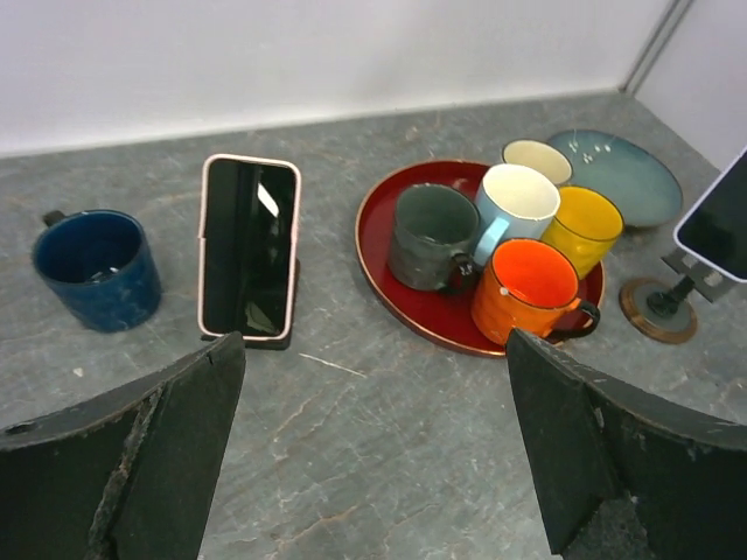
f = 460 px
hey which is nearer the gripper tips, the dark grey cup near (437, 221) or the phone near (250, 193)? The phone.
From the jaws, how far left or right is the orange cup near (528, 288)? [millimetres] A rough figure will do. Right by 158 mm.
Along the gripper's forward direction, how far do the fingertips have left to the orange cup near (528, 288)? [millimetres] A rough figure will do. ~221 mm.
